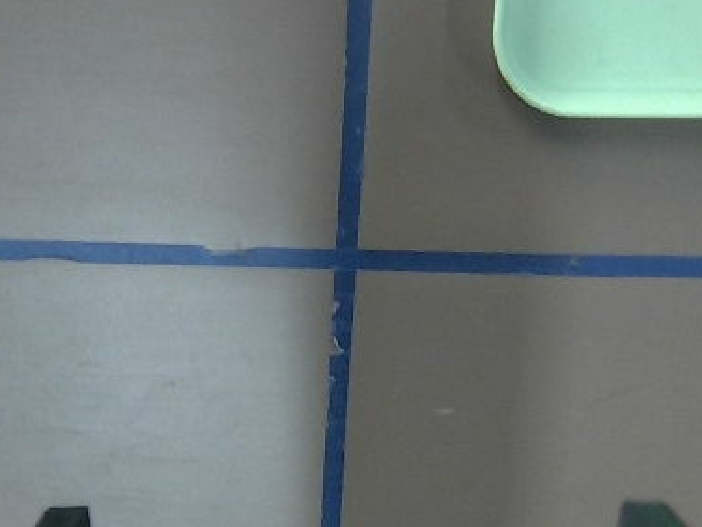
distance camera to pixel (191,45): 368 mm
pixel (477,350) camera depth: 406 mm
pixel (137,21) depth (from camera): 365 mm
